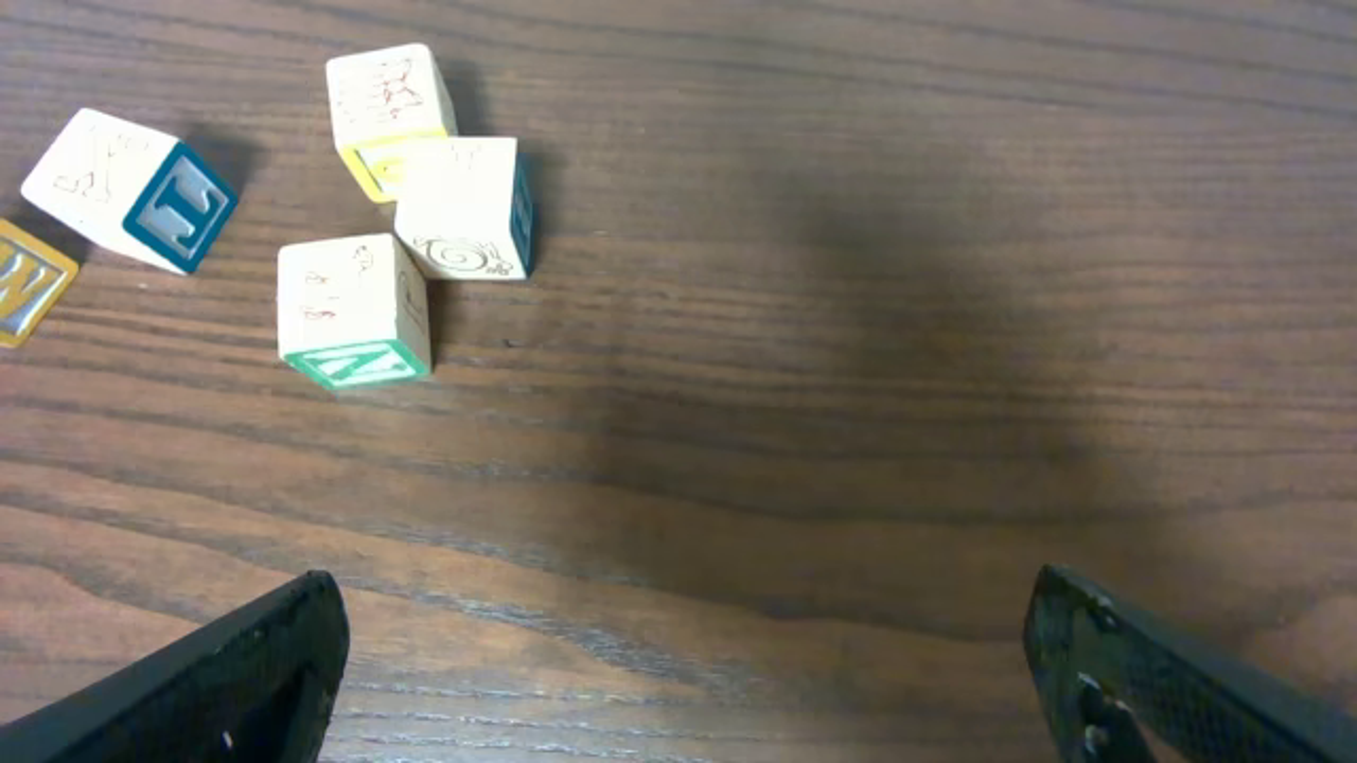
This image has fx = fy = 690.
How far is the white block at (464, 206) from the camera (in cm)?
19.2
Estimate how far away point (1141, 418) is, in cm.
19.9
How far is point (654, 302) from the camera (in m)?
0.206
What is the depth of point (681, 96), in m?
0.231
